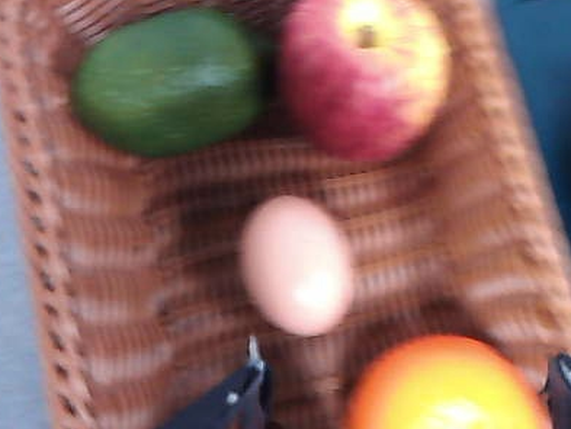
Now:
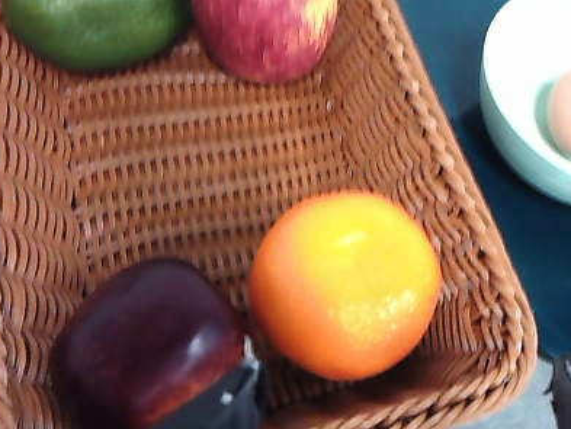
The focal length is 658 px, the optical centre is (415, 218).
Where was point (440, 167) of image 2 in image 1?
[547, 305]
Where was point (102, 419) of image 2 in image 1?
out of view
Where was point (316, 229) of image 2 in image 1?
[414, 403]
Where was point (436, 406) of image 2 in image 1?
out of view
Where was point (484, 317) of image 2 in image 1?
out of view
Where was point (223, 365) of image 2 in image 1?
out of view
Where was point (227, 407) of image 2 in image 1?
on the gripper
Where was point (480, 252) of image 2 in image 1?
out of view
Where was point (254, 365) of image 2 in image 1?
on the gripper
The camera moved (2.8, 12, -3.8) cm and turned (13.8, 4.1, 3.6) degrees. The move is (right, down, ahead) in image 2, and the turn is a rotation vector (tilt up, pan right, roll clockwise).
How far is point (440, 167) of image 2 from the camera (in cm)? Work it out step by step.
Same point in image 1: (547, 305)
Lens distortion: small
Corrected for the turn = (547, 305) rotated by (-13.8, -4.1, -3.6) degrees = (516, 465)
Disparity in y = 465 - 167 = 298 px
Pixels from centre = 465 - 218 = 247 px
Depth = (focal length * move down - pixels from centre * move ahead) / disparity = (658 * 12 - 247 * (-3.8)) / 298 = (7896 - (-938.6)) / 298 = 8834.6 / 298 = 29.6 cm
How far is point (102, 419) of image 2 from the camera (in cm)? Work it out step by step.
Same point in image 1: out of view, so can't triangulate
Estimated depth ≈ 21.9 cm
